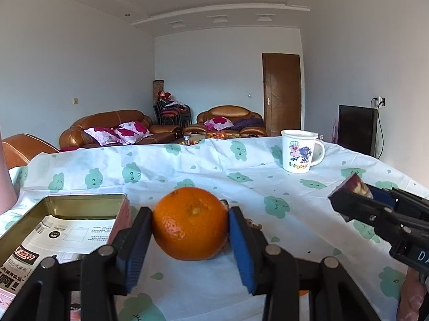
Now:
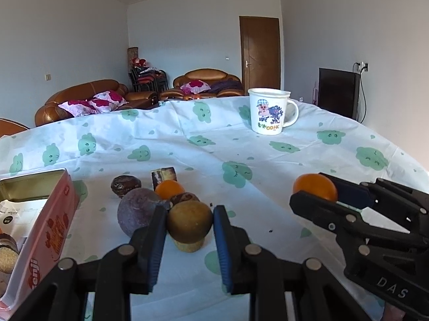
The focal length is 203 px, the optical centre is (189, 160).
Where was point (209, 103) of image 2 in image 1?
[245, 142]
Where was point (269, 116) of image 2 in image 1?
[299, 156]
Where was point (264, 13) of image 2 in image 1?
[286, 49]
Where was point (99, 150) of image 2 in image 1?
[143, 179]
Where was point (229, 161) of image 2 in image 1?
[269, 196]
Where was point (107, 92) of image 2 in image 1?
[132, 123]
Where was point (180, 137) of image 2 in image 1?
[220, 173]
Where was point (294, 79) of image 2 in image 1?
[315, 117]
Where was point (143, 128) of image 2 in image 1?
[185, 162]
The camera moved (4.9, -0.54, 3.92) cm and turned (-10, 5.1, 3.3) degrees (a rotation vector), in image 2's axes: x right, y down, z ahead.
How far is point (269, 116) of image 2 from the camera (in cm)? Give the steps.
Match in image 1: (299, 156)
Lens distortion: too large to triangulate
Depth ≈ 41.5 cm
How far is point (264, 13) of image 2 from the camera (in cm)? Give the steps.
Match in image 1: (286, 49)
Lens distortion: too large to triangulate
Depth ≈ 336.6 cm
